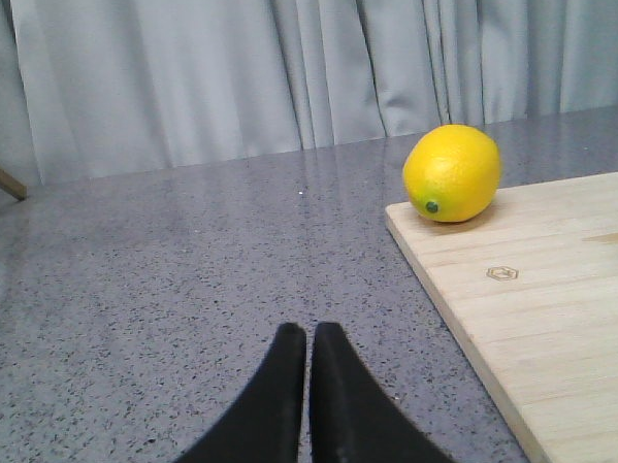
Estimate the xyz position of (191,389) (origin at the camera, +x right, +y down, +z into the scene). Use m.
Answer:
(-0.061, 0.082, 0.270)

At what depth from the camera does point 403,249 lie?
36.8 centimetres

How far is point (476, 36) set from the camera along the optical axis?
701 millimetres

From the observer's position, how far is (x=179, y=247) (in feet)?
1.475

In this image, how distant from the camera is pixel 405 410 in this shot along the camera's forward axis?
9.35 inches

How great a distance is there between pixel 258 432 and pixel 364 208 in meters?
0.412

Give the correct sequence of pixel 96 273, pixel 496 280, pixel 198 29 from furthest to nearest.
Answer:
pixel 198 29, pixel 96 273, pixel 496 280

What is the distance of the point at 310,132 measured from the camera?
0.729 metres

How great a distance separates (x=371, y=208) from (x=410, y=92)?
302 millimetres

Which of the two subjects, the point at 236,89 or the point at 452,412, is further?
the point at 236,89

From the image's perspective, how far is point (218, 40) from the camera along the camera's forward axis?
66.5cm

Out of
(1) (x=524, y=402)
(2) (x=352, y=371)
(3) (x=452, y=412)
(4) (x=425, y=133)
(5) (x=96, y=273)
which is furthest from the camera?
(4) (x=425, y=133)

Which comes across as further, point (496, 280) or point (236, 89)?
point (236, 89)

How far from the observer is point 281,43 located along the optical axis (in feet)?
2.268

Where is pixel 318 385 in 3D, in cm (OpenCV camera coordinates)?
(0.2, 3.0, 9.9)

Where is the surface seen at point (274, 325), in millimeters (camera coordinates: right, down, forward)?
(-21, 58, 315)

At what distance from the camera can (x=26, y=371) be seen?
0.305 meters

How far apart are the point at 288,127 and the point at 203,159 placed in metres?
0.132

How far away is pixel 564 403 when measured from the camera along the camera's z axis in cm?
20.5

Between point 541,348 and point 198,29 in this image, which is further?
point 198,29

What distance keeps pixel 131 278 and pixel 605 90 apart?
705 millimetres

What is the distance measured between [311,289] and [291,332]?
0.243 m

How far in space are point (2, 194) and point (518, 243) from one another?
0.665 meters
